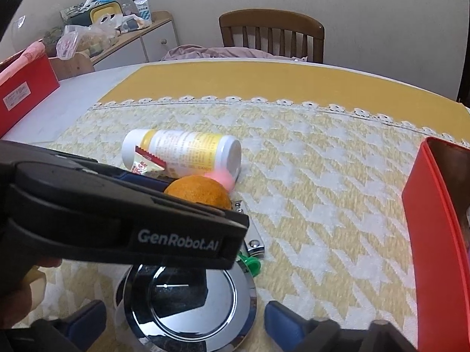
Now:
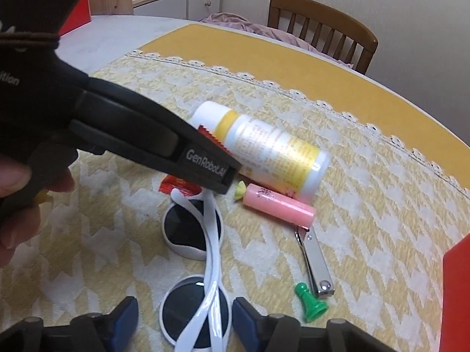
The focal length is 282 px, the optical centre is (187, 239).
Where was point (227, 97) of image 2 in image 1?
[169, 121]
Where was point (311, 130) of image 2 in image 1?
[244, 125]
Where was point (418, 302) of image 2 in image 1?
[375, 241]
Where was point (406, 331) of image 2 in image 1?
[364, 271]
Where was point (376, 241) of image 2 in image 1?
[314, 197]
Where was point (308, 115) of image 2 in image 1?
[242, 114]
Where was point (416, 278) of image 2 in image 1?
[368, 220]
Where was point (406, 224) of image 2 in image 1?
[349, 176]
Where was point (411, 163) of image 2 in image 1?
[353, 122]
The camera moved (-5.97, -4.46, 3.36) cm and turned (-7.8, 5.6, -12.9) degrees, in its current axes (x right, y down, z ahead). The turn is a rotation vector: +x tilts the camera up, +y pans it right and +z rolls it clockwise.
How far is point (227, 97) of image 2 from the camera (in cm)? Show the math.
Same point in image 1: (169, 121)
Lens distortion: too large to triangulate
Depth ≈ 28.4 cm
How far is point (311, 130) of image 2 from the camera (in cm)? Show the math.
Same point in image 1: (244, 125)
Lens distortion: too large to triangulate
Depth ≈ 26.0 cm
